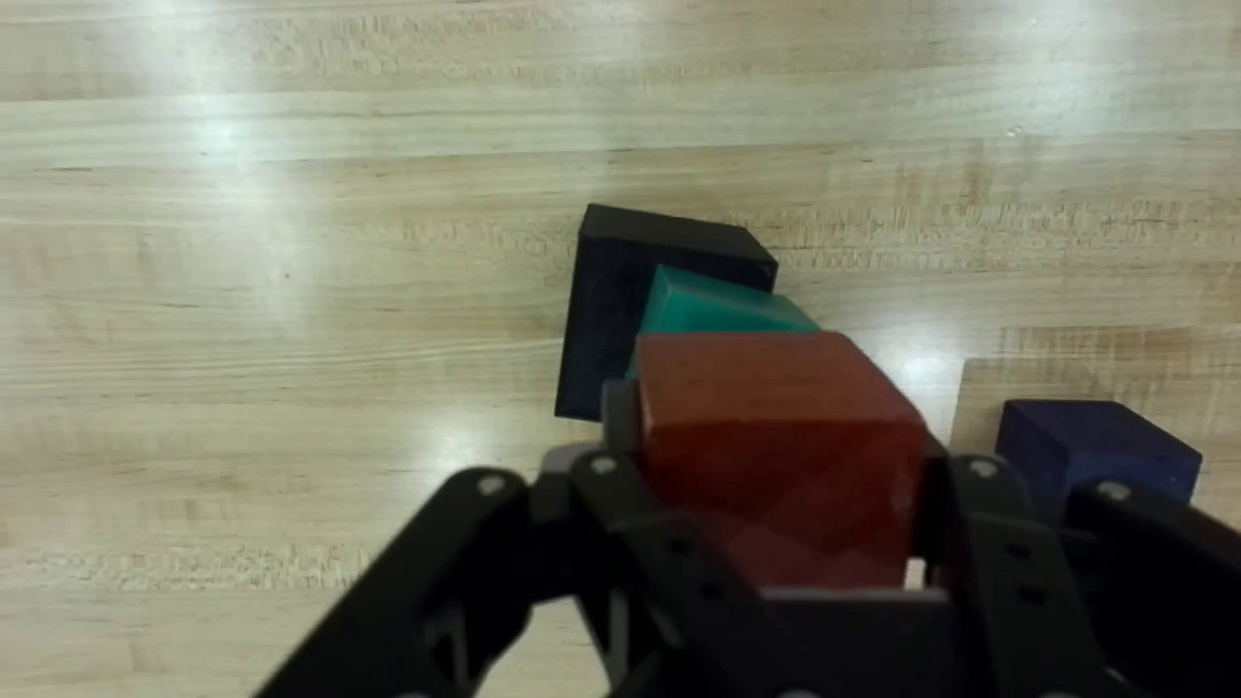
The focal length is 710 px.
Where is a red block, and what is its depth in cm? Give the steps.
Pixel: (780, 456)
Endpoints: (641, 460), (925, 460)
Size in the image = 925 - 641 = 284 px
Real size ~ 5.2 cm
Depth = focal length * real size / size in the image = 710 * 5.2 / 284 = 13.0 cm
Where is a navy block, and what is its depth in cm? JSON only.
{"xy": [1100, 440], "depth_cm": 27.8}
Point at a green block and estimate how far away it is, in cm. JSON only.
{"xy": [728, 309], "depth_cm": 19.1}
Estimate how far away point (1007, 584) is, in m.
0.09
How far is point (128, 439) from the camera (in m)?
0.34
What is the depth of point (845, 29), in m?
0.27
